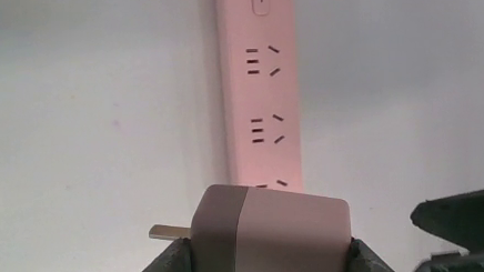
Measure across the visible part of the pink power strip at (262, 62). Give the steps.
True span: about 4.8 cm
Edges: (221, 65), (296, 60)
Span in the image = sqrt((296 - 221)^2 + (65 - 60)^2) = 75 px
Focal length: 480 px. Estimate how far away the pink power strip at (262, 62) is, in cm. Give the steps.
Distance from the camera = focal length * true span / span in the image = 480 * 4.8 / 75 = 30.7 cm
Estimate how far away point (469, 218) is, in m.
0.260
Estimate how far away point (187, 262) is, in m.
0.124
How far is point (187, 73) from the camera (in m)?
0.298
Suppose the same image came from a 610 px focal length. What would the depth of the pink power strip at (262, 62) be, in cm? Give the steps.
Distance from the camera = focal length * true span / span in the image = 610 * 4.8 / 75 = 39.0 cm
